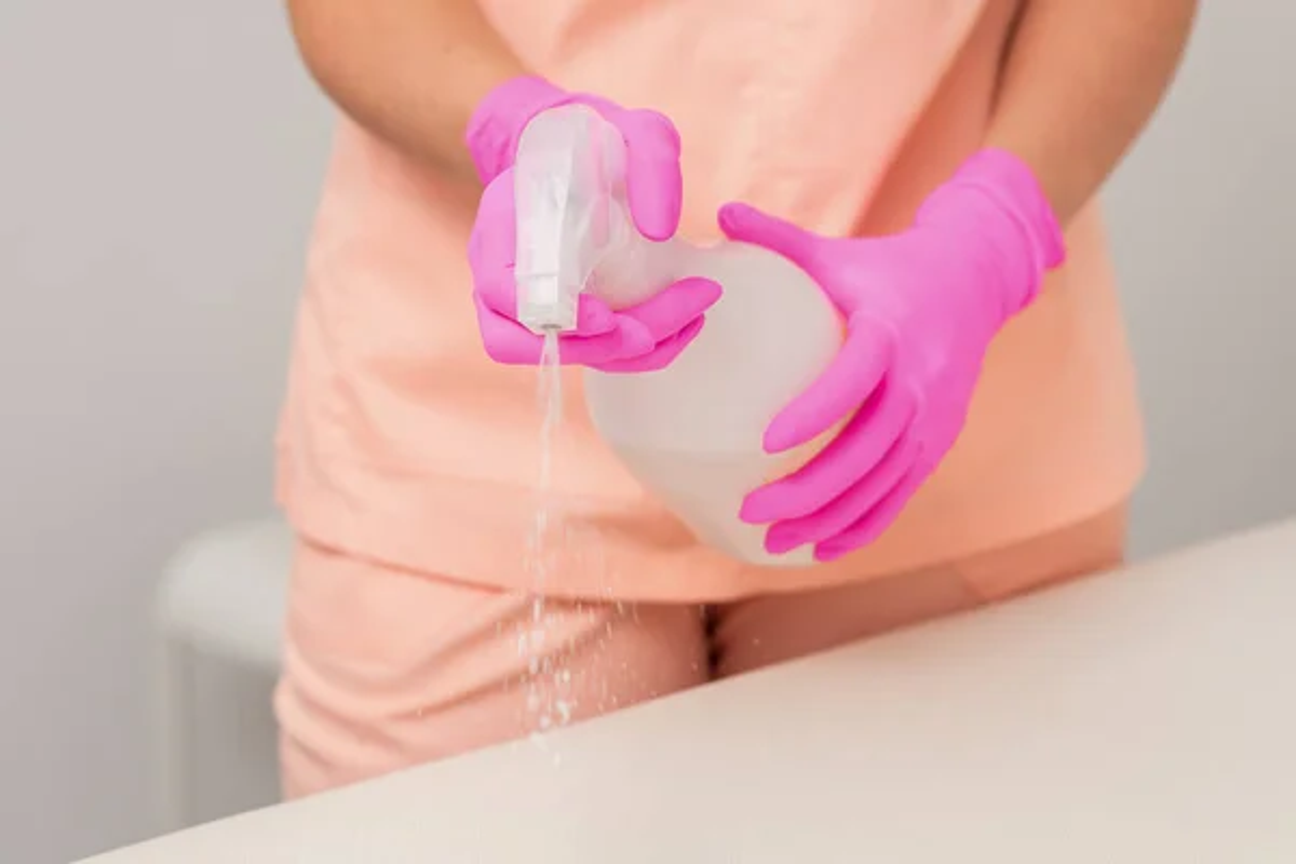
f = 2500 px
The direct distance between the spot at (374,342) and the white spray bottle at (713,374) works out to 0.244m.
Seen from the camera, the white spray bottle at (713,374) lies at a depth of 0.987m.
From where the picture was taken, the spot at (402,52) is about 1.126m away.
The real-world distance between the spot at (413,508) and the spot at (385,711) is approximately 0.097m.
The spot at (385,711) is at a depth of 1.167m.
